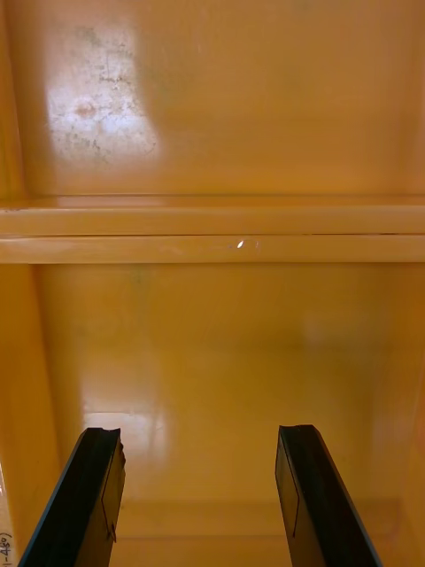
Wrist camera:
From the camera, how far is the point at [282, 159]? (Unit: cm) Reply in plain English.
The camera sees the point at [282, 159] at a depth of 23.8 centimeters.

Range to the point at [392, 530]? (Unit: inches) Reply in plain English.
The distance from the camera to the point at [392, 530] is 12.2 inches.

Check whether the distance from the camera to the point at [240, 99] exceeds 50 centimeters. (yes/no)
No

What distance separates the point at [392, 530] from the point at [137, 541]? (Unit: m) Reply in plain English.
distance from the point at [392, 530] to the point at [137, 541] is roughly 0.232 meters

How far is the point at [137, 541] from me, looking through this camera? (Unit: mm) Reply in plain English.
From where the picture was taken, the point at [137, 541] is about 318 millimeters away.

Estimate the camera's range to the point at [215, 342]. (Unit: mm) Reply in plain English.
Looking through the camera, the point at [215, 342] is about 271 millimeters away.

